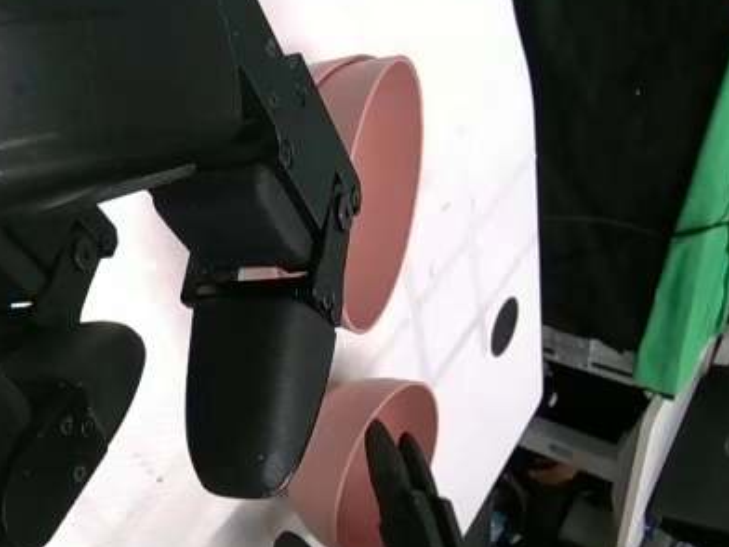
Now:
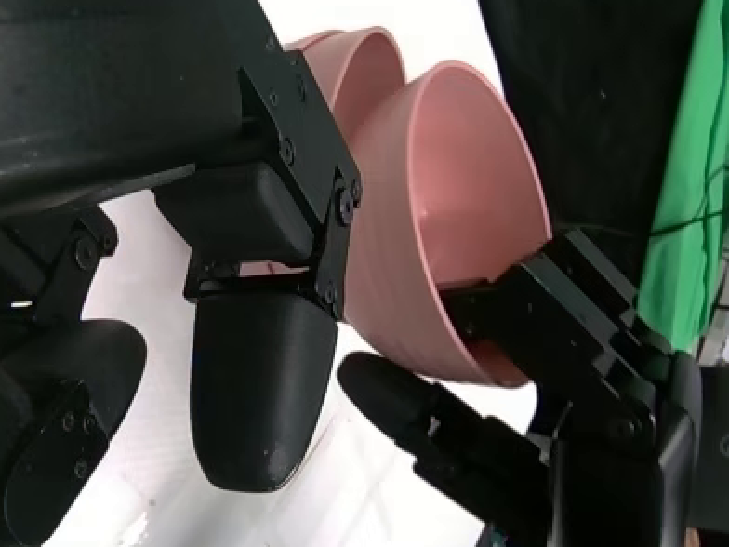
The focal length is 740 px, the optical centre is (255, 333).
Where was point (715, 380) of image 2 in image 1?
[728, 380]
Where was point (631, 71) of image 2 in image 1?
[668, 71]
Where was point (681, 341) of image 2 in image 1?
[693, 340]
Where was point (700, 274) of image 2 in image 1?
[721, 276]
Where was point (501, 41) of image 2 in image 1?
[538, 34]
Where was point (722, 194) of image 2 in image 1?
out of view
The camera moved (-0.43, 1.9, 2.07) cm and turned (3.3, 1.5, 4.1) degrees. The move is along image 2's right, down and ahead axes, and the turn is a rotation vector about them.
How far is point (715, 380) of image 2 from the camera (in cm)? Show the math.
Match in image 1: (728, 380)
Lens distortion: small
Without the rotation = (728, 380) rotated by (-3.3, -1.5, -4.1) degrees = (707, 389)
Parallax in y = 389 - 380 = 9 px, too small to triangulate
Depth ≈ 144.7 cm
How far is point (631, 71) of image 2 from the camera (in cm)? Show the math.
Match in image 1: (668, 71)
Lens distortion: small
Without the rotation = (668, 71) rotated by (-3.3, -1.5, -4.1) degrees = (618, 94)
Parallax in y = 94 - 71 = 23 px
Pixels from centre = 94 - 333 = -239 px
Depth = (focal length * move down - pixels from centre * move ahead) / parallax = (740 * 1.9 - (-239) * 2.07) / 23 = (1406 - (-494.73)) / 23 = 1900.73 / 23 = 82.6 cm
